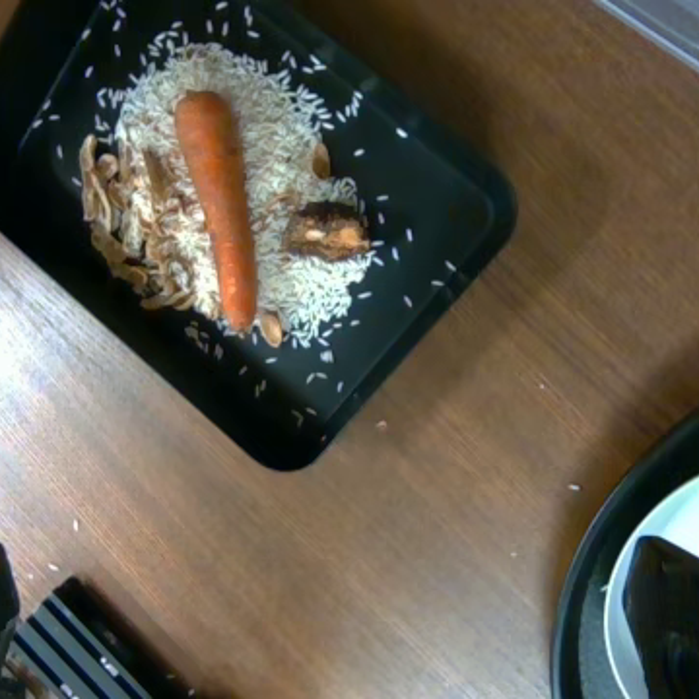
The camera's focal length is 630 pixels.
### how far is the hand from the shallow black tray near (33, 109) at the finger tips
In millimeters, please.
Around 370 millimeters to the shallow black tray near (33, 109).

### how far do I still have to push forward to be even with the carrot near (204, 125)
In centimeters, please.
26.6 centimeters along the approach axis.

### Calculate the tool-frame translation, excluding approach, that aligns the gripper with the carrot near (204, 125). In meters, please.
The alignment correction needed for the carrot near (204, 125) in gripper coordinates is 0.062 meters left and 0.035 meters up.

